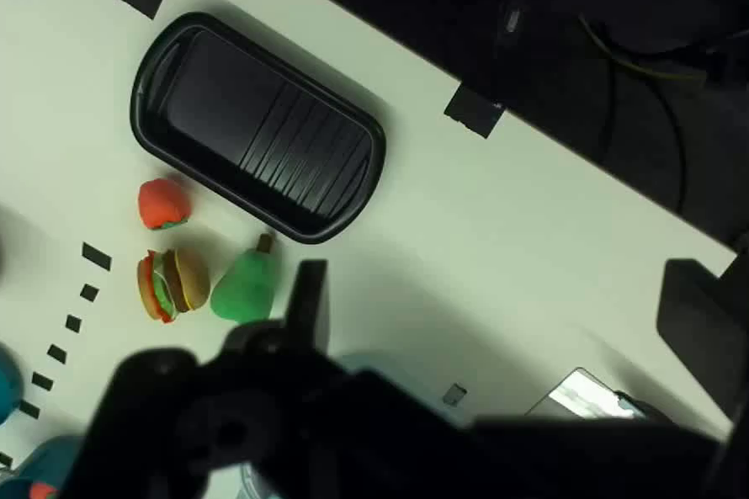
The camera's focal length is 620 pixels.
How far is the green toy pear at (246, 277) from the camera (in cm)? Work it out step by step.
Physical span ≈ 5.3 cm
Opposite edges: (226, 272), (275, 284)
Span in pixels = √((275 − 226)² + (284 − 272)²) = 50 px
Distance from the camera = focal length × physical span / span in pixels = 620 × 5.3 / 50 = 65.7 cm
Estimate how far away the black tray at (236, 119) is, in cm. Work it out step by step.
Physical span ≈ 26.7 cm
Opposite edges: (142, 61), (368, 199)
Span in pixels = √((368 − 142)² + (199 − 61)²) = 265 px
Distance from the camera = focal length × physical span / span in pixels = 620 × 26.7 / 265 = 62.5 cm
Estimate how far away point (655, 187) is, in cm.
141.5
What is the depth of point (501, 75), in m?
1.391
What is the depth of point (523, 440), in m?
0.092
